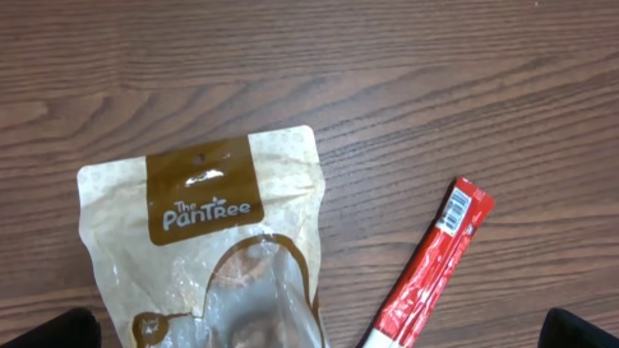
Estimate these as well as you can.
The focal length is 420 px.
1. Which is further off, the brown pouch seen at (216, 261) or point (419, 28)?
point (419, 28)
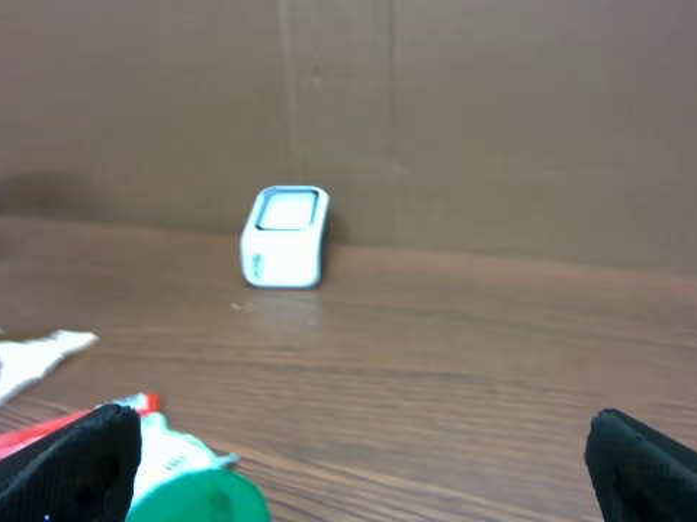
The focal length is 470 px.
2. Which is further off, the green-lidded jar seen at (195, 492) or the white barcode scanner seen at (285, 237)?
the white barcode scanner
